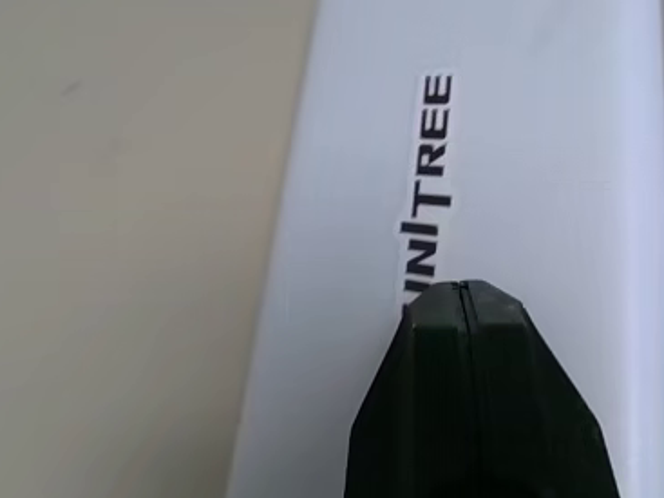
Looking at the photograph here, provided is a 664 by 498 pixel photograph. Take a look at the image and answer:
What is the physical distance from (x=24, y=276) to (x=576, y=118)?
5.54 inches

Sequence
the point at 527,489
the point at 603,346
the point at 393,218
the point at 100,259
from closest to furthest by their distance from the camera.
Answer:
the point at 527,489, the point at 603,346, the point at 393,218, the point at 100,259

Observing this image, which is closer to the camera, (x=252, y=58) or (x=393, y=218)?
(x=393, y=218)

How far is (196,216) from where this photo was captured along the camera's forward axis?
188 mm

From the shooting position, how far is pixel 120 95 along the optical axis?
0.687 feet

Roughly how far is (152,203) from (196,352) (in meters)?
0.04

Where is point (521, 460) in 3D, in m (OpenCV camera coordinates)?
(0.019, 0.021, 0.069)

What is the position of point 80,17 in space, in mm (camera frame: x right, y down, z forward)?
(-74, -69, 224)

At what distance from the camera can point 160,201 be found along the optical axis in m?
0.19

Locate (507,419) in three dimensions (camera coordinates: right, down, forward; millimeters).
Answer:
(19, 18, 74)

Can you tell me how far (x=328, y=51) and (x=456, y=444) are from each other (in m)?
0.12

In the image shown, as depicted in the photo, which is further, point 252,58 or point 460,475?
point 252,58

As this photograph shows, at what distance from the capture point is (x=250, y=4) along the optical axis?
21.6cm

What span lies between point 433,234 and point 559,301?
0.096 feet

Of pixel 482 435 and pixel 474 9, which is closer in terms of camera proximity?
pixel 482 435

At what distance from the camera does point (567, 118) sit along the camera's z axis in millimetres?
126

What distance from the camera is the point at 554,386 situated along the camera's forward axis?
0.261 ft

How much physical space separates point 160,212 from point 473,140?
9.0cm

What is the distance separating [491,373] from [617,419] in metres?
0.04

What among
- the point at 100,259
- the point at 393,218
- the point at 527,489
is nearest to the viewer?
the point at 527,489

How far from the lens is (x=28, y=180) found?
20.2cm

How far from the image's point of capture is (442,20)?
0.15 m

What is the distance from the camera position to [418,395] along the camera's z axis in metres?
0.08
